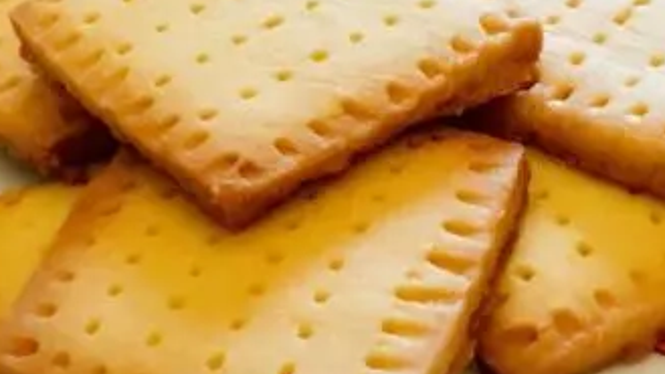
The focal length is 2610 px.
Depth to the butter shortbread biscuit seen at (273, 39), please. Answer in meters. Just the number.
0.328
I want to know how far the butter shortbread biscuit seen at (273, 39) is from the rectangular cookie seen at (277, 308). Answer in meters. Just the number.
0.040
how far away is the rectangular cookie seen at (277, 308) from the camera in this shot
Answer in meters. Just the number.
0.301
